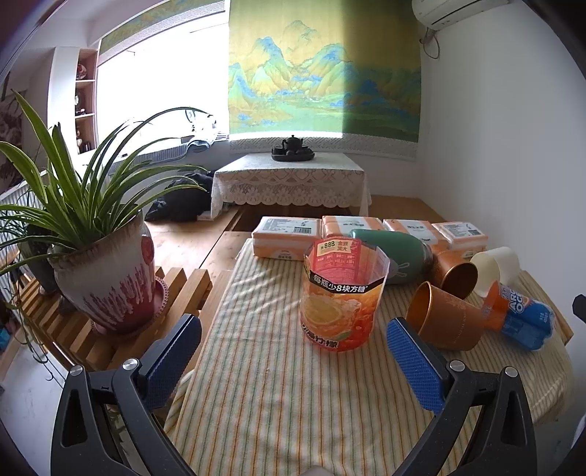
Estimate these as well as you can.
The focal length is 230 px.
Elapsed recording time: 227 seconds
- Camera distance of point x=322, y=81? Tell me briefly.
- Estimated at 125.1 cm.
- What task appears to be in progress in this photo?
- The gripper appears to be approaching a printed plastic cup on the table in order to grasp it.
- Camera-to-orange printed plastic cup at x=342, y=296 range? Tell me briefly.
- Approximately 17.6 cm.
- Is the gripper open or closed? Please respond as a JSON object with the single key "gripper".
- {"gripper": "open"}
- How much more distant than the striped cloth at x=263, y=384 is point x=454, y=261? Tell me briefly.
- 6.1 cm, approximately.
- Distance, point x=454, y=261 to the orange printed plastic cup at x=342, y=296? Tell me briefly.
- Estimated: 19.1 cm.
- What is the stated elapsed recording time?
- 227 seconds
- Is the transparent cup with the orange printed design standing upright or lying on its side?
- Standing upright
